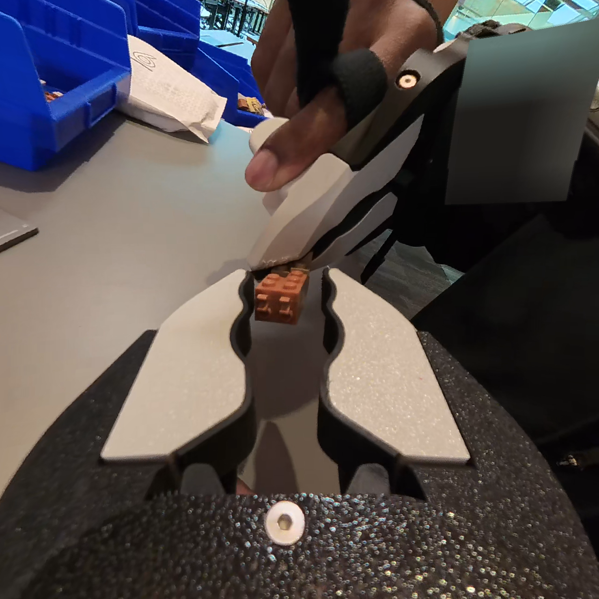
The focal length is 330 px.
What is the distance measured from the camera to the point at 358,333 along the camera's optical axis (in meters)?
0.093

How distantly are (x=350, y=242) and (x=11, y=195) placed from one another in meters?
0.244

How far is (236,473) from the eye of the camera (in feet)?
0.530

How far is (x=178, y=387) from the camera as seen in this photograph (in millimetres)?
74

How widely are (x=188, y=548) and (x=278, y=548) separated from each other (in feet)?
0.041

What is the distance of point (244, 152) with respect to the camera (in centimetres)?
48.8

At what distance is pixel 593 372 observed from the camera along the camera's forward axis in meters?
0.205

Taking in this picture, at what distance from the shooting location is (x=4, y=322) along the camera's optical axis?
0.540ft

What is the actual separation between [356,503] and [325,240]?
121 mm

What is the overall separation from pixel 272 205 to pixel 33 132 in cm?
19.5

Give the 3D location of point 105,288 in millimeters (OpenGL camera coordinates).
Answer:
(-127, 8, -207)

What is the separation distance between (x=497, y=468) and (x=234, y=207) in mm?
340

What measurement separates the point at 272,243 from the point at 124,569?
107 mm

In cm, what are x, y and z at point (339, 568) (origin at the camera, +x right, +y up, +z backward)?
(0.5, -3.6, -4.5)

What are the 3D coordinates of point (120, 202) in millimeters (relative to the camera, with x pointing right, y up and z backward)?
(-156, 84, -277)

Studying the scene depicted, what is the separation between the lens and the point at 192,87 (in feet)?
1.464

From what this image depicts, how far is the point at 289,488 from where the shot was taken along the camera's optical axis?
170 mm

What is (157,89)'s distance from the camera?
1.328ft
